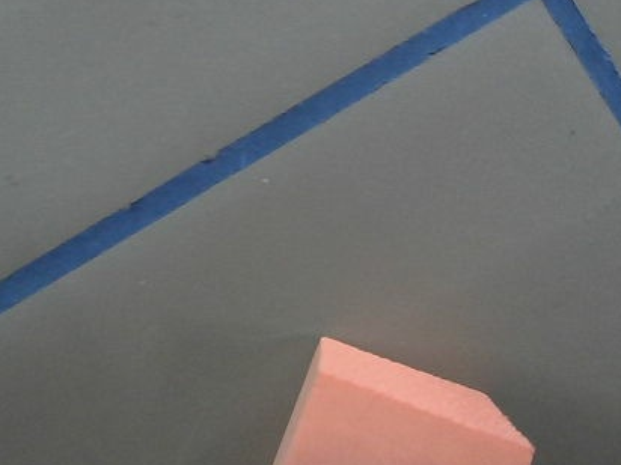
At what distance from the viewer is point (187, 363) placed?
0.805 ft

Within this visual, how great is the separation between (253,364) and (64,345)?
6.5 cm

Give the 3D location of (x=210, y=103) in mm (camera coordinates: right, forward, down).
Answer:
(-35, 246, -45)

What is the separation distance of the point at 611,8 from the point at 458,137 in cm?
7.3

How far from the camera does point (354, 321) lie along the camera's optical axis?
0.243 metres

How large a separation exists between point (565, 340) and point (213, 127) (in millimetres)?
143

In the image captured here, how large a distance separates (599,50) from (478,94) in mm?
47

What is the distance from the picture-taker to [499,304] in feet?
0.793

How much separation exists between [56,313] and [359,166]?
0.377ft

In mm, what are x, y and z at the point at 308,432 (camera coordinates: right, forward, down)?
(0, 186, 52)

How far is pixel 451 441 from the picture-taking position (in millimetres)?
181

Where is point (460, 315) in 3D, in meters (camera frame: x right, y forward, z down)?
(0.052, 0.242, 0.029)

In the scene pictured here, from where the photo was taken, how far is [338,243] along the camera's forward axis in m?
0.244

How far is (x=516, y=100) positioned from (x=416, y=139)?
38mm

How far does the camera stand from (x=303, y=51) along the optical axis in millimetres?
245

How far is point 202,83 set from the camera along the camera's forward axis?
9.68 inches

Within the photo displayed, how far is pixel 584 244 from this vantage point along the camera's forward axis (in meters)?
0.241

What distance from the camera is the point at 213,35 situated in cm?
24.6
